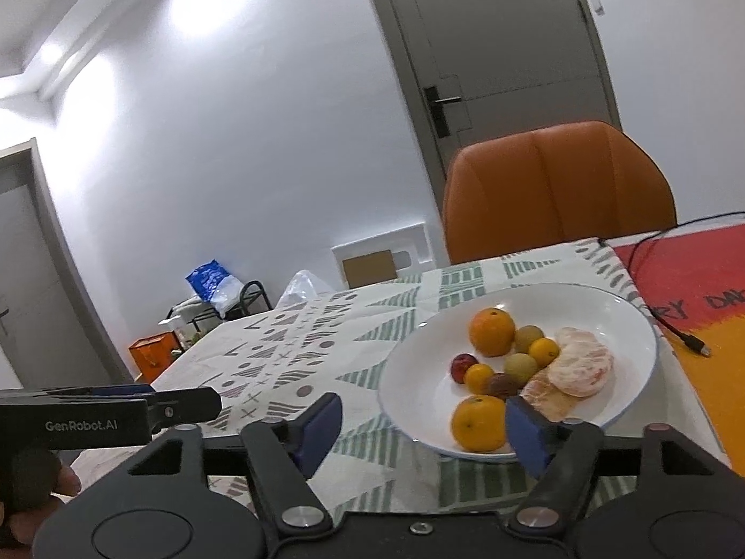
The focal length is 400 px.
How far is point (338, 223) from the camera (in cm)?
183.0
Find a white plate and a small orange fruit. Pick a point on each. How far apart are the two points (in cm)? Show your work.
White plate: at (420, 395), depth ≈ 30.7 cm
Small orange fruit: at (491, 327), depth ≈ 33.0 cm
Gap in the image plane ≈ 7.9 cm
Depth gap = 33.0 − 30.7 = 2.3 cm
Total distance = √(gap in the image plane² + depth gap²) = √(7.9² + 2.3²) = 8.2 cm
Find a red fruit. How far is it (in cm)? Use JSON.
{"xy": [462, 362], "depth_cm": 31.4}
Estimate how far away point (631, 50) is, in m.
1.071
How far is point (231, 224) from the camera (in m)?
1.894
